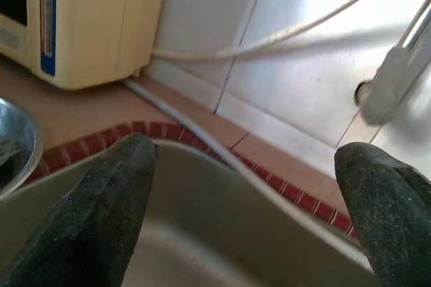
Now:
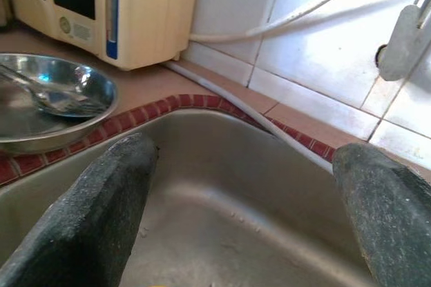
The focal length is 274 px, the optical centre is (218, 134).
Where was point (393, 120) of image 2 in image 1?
hidden
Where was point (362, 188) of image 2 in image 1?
on the gripper
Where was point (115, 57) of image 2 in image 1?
[53, 74]
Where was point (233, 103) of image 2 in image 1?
[197, 135]
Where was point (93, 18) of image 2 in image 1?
[25, 24]
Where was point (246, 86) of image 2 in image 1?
[214, 113]
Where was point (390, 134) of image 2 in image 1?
hidden
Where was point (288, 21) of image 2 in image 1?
[263, 46]
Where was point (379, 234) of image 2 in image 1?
on the gripper
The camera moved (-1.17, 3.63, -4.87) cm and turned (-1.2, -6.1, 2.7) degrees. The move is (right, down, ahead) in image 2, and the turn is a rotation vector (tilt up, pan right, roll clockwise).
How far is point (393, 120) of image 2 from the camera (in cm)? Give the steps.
In image 1: hidden, so can't triangulate
Depth by eye ≈ 35.6 cm
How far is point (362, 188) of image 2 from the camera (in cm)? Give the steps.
In image 1: it moves with the camera, so can't triangulate
Depth by eye ≈ 8.0 cm
